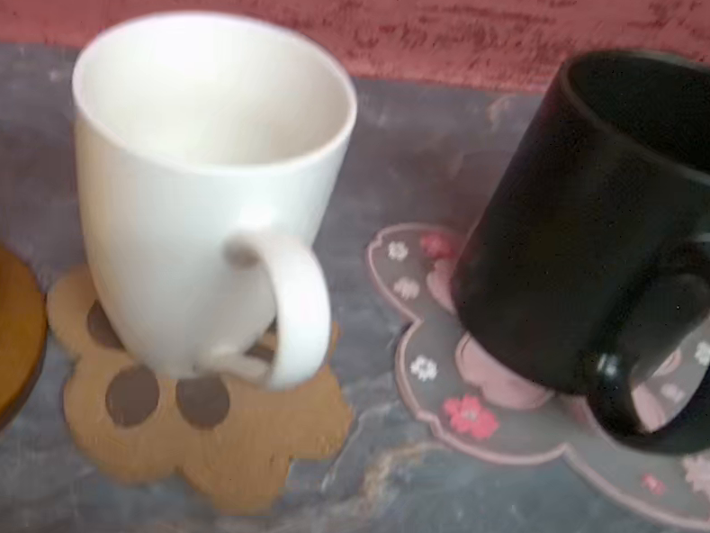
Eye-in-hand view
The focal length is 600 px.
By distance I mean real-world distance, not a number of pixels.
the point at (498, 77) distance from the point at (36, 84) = 32.7 centimeters
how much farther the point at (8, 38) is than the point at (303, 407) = 15.9 centimeters
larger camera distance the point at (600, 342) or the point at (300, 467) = the point at (600, 342)
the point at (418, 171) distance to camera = 37.0 centimeters
